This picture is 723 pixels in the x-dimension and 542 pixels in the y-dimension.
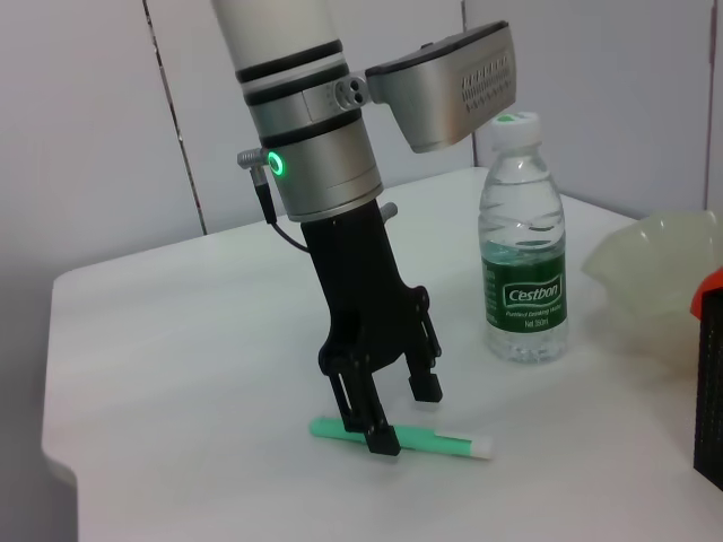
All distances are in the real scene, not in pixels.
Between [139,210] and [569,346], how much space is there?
1.885 ft

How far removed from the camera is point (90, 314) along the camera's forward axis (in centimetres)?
70.9

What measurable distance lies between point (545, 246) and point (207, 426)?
10.65 inches

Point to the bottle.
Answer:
(524,282)

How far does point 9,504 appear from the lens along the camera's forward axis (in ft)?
2.990

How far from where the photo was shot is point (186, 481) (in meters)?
0.442

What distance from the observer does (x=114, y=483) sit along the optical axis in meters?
0.451

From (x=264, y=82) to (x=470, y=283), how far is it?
0.361 metres

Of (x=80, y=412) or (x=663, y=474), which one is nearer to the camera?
(x=663, y=474)

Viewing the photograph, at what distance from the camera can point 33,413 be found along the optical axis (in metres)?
0.883

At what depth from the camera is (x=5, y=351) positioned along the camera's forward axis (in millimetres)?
851

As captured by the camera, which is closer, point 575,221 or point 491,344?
point 491,344

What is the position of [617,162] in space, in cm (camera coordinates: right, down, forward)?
(26.7, -12.0, 74.3)

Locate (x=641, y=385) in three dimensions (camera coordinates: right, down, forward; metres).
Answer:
(0.184, 0.077, 0.468)

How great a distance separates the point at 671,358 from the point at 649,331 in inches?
1.27

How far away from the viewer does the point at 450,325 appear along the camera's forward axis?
582mm

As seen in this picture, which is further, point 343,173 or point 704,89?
point 704,89

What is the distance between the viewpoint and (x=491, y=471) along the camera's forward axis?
0.411m
